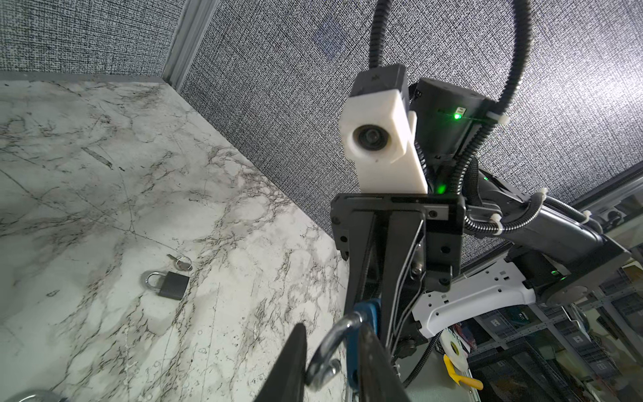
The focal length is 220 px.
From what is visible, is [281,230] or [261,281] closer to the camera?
[261,281]

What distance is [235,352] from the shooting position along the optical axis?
1.059 ft

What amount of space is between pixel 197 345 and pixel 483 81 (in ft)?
2.411

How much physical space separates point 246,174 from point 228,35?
1.090 ft

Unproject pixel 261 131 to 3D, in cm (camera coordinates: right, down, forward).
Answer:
(-20.4, -20.5, 65.8)

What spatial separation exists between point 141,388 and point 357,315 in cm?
29.4

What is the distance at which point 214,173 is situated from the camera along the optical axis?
1.650ft

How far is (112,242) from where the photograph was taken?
11.76 inches

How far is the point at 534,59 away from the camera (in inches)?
19.56

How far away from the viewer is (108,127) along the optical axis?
0.391 m

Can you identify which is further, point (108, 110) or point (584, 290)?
point (108, 110)

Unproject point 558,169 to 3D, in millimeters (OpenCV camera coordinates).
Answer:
(587, -90, 582)

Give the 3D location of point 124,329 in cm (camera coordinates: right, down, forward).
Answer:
(-23.9, 13.3, 25.8)

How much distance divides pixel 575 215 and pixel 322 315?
0.445 meters

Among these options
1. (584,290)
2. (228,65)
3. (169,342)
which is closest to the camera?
(169,342)

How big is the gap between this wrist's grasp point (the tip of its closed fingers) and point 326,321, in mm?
422

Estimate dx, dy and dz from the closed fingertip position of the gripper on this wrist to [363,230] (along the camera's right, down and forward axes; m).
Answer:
(0.023, -0.035, 0.062)

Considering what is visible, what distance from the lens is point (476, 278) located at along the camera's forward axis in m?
0.402

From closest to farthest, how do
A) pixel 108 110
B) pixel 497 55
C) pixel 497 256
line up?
pixel 108 110, pixel 497 55, pixel 497 256

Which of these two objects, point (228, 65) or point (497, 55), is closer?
point (497, 55)

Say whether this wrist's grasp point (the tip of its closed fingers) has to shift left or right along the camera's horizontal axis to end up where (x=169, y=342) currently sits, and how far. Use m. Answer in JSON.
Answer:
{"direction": "left", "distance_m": 0.201}

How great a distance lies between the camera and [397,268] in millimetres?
134

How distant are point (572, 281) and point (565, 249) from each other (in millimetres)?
56

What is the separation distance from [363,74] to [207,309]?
35.5 cm

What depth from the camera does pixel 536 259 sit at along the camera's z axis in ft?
1.179

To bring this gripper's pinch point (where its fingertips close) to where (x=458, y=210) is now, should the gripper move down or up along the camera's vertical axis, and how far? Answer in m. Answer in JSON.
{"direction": "up", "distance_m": 0.048}

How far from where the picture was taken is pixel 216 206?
45.3cm
